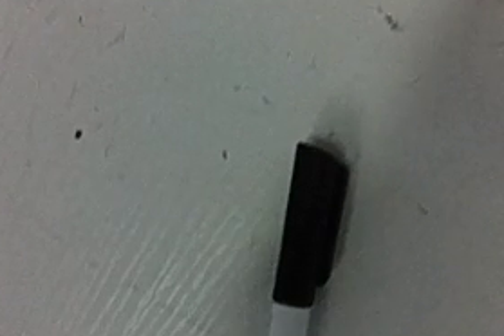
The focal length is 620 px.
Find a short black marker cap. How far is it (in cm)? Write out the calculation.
Pixel: (318, 185)
Edge pixels: (298, 305), (325, 149)
Span in pixels = √((325 - 298)² + (305 - 149)²) = 158 px
True span ≈ 4.2 cm
Depth = focal length × true span / span in pixels = 620 × 4.2 / 158 = 16.5 cm
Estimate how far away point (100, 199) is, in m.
0.18
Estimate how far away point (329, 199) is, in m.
0.16
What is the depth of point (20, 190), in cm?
18.3
